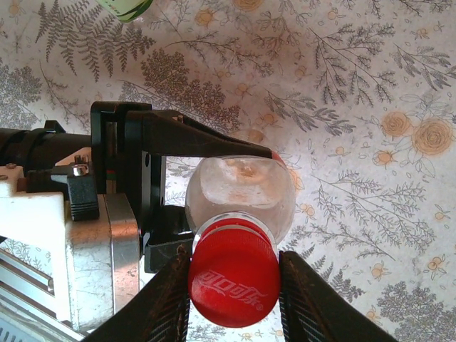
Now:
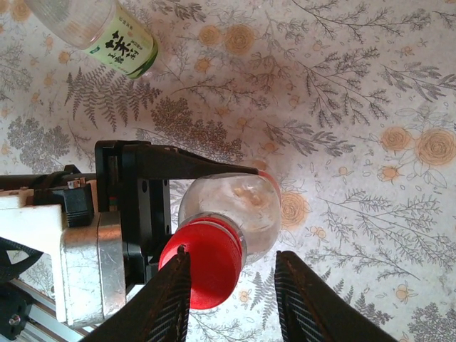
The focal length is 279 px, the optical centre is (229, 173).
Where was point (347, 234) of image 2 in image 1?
[335, 213]
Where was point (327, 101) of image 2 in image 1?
[334, 76]
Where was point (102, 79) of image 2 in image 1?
[84, 17]
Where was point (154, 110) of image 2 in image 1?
[145, 62]
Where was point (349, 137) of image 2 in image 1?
[351, 117]
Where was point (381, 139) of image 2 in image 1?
[382, 123]
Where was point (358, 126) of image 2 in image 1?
[362, 107]
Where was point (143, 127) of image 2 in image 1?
[131, 80]
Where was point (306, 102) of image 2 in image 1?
[313, 75]
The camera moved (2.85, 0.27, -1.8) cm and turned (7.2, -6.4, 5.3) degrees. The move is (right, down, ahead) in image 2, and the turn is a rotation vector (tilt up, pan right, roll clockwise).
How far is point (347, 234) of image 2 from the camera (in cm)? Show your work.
Same point in image 1: (335, 213)
Lens distortion: small
With the camera's turn undone = (335, 213) rotated by (-7.2, 6.4, -5.3) degrees = (381, 240)
Shift in x = 381 - 347 = 34 px
Pixels from centre = 381 - 229 = 152 px
Depth = (focal length * move right - pixels from centre * move ahead) / shift = (279 * 2.85 - 152 * (-1.8)) / 34 = (795.15 - (-273.6)) / 34 = 1068.75 / 34 = 31.4 cm
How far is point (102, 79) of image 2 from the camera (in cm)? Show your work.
Same point in image 1: (84, 17)
Lens distortion: small
With the camera's turn undone = (84, 17) rotated by (-7.2, 6.4, -5.3) degrees = (117, 77)
Shift in x = 117 - 102 = 15 px
Pixels from centre = 117 - 229 = -112 px
Depth = (focal length * move right - pixels from centre * move ahead) / shift = (279 * 2.85 - (-112) * (-1.8)) / 15 = (795.15 - 201.6) / 15 = 593.55 / 15 = 39.6 cm
